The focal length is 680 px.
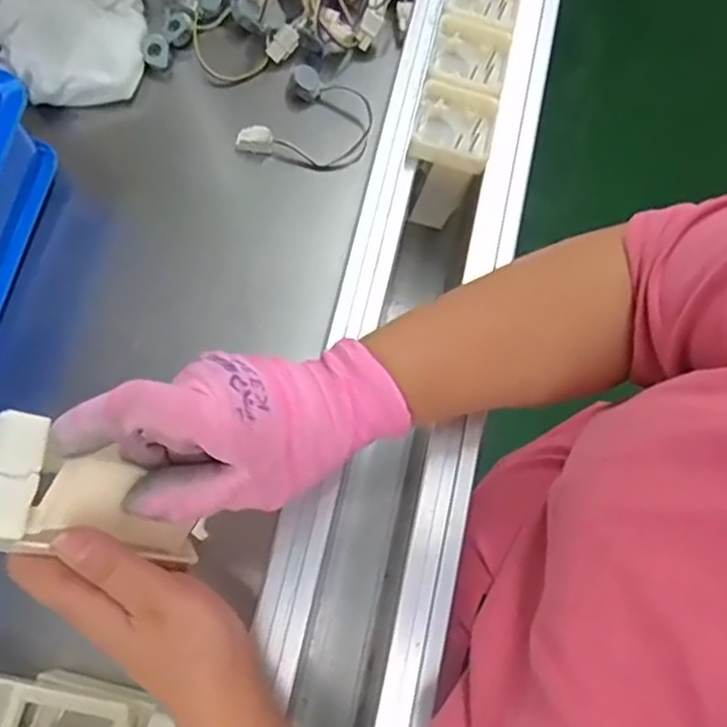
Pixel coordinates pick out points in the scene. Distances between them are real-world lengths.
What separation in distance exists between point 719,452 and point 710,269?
0.096 metres

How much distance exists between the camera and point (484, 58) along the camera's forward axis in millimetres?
481

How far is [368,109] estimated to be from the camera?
612 millimetres

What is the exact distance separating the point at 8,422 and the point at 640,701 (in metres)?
0.251

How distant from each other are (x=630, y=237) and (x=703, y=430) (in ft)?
0.456

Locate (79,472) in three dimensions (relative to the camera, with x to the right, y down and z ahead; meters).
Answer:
(-0.122, 0.047, 0.294)

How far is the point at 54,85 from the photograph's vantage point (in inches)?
23.04

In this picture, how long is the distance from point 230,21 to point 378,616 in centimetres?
55.1

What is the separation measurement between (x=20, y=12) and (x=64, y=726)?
584 mm

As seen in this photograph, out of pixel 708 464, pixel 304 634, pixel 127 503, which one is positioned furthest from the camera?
pixel 304 634

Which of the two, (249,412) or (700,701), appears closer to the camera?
(700,701)

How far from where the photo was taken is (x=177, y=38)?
2.056ft

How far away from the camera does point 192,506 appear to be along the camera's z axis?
0.298m

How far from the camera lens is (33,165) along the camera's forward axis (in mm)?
563

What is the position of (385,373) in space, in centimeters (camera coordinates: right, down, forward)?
(1.1, 0.5, 32.6)

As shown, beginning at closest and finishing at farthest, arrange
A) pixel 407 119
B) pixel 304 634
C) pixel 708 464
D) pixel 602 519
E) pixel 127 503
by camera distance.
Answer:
pixel 708 464 < pixel 602 519 < pixel 127 503 < pixel 304 634 < pixel 407 119

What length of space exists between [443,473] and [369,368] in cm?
10.4

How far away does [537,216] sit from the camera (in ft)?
5.198

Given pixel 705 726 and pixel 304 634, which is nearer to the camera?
pixel 705 726

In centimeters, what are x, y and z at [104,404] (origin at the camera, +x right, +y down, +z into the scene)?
(-10.2, 1.6, 27.0)

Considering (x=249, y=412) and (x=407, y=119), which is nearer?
(x=249, y=412)

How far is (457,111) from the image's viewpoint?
46.2 centimetres

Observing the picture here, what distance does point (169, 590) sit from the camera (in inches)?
11.50
